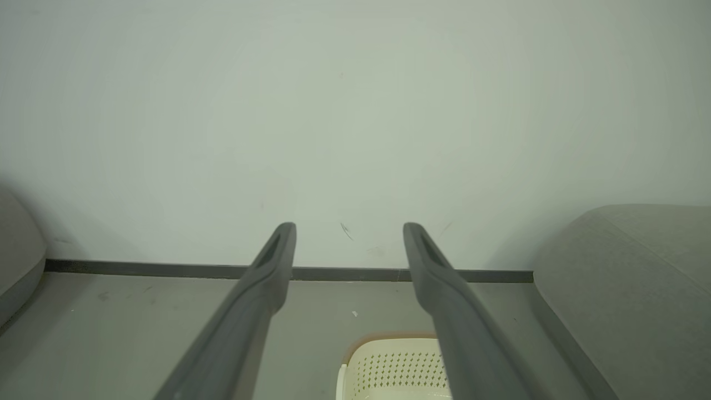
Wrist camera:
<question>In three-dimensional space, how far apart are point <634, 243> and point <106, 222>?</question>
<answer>Approximately 111.1 cm</answer>
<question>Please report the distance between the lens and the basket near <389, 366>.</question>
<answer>Approximately 47.2 cm</answer>
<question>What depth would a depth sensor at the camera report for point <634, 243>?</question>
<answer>Approximately 43.6 cm</answer>
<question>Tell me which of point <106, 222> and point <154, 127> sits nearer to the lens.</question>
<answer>Point <154, 127></answer>
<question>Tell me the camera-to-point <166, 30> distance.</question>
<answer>Approximately 44.4 cm</answer>
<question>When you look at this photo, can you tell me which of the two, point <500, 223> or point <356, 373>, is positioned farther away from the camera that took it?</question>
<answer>Point <500, 223></answer>
